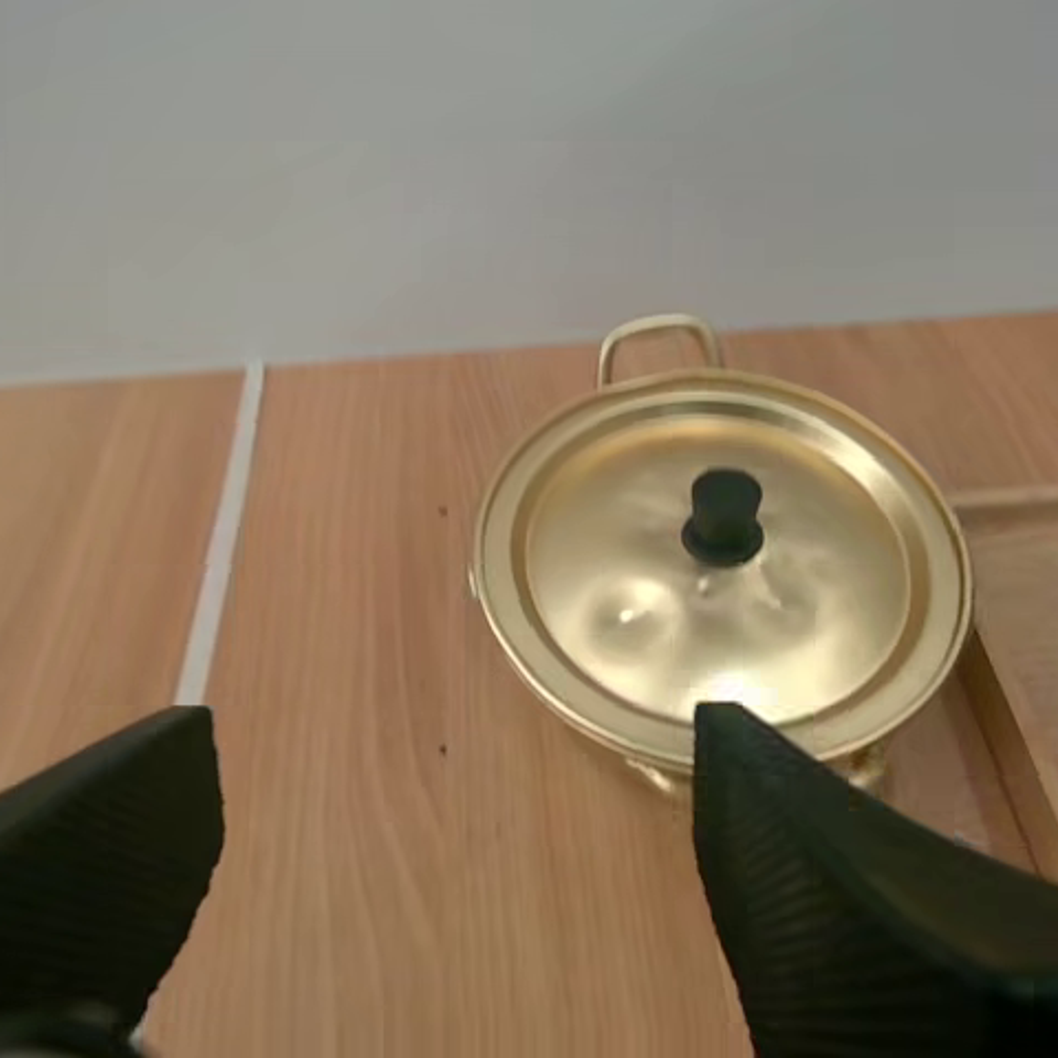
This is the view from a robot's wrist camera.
1. For someone behind the camera facing the same way, is the black knob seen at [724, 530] on their right-hand side?
Yes
2. Would the right arm have the shorter reach to the black knob, if arms stood at the photo's left and right edges?
Yes
